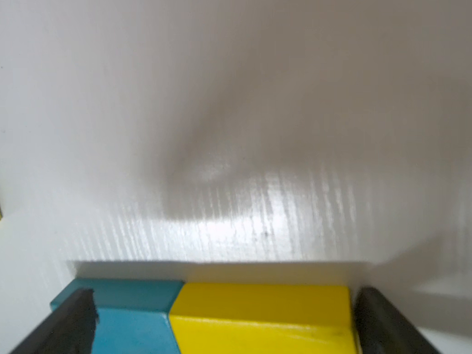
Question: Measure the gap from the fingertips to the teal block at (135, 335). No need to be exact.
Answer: 4 cm

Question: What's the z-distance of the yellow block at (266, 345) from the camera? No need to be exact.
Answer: 10 cm

